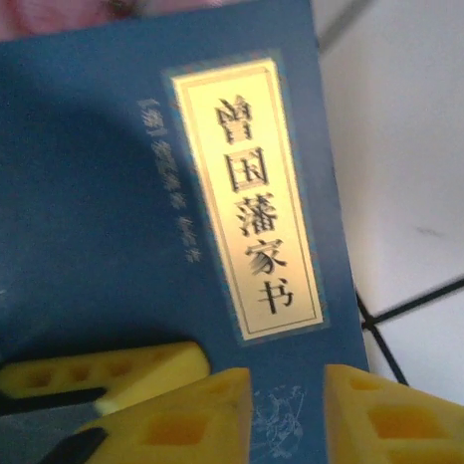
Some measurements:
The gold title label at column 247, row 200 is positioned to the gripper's left.
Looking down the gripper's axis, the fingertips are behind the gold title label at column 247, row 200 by 1.8 in.
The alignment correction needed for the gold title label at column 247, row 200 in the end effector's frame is 0.4 in to the left and 1.2 in up.
